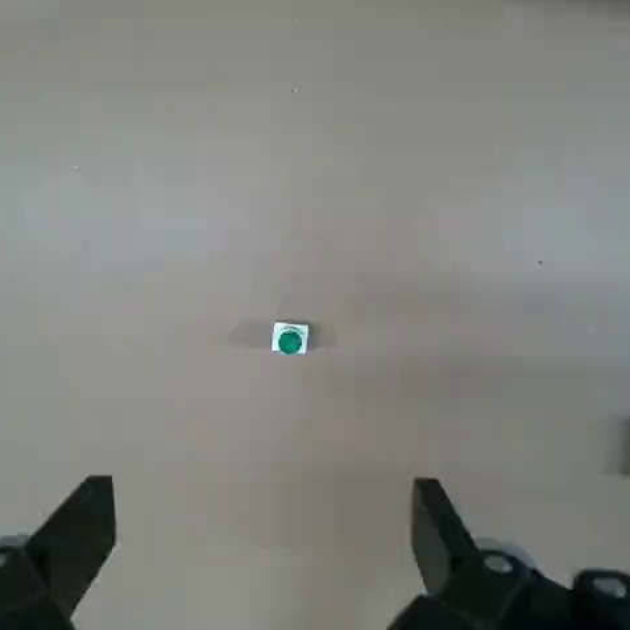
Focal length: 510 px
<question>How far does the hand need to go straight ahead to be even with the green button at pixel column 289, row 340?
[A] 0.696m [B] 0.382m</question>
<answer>[B]</answer>
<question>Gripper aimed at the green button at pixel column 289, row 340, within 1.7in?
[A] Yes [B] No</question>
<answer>[A]</answer>
